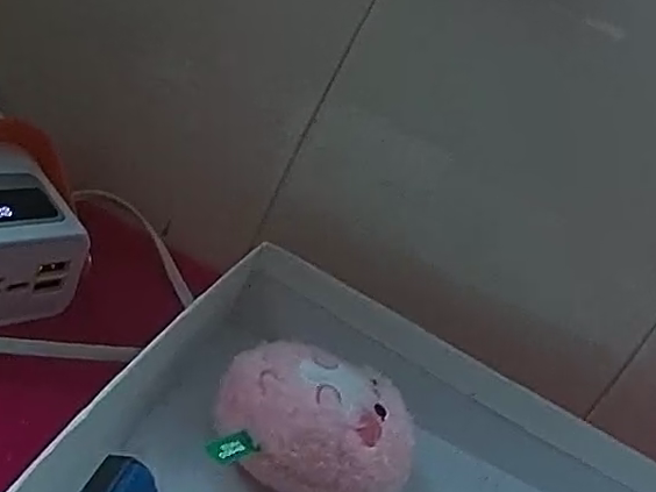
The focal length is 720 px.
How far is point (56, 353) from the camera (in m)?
0.23
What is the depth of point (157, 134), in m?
0.31
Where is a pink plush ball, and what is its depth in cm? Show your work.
Position in the image: (332, 428)
Edges: (220, 387), (409, 472)
Size in the image = √((409 - 220)² + (472 - 387)²) = 207 px
Physical size ≈ 7.0 cm
Distance from the camera = focal length · physical size / size in the image = 720 · 7.0 / 207 = 24.3 cm
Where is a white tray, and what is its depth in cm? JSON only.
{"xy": [513, 476], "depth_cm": 32.1}
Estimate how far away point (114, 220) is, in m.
0.32
